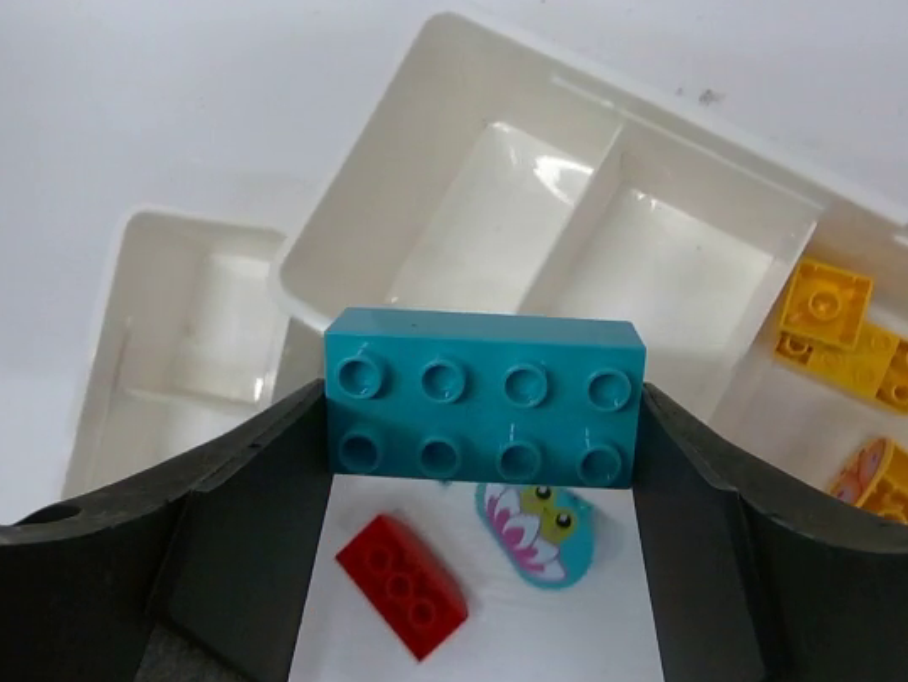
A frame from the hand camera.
Operator: What's the distance from my viewpoint to the narrow white tray located at column 513, row 181 (cm)? Digits only.
Robot: 34.4
Operator: What is the longest dimension of the red lego located at column 389, row 562 (cm)? Digits only.
Robot: 6.2
Operator: How wide is the red lego located at column 389, row 562, so I know how far to open the claw (cm)? Digits only.
Robot: 3.5
Operator: Give the depth of the red lego located at column 389, row 562 relative to the camera. (in cm) Digits only.
Robot: 31.0
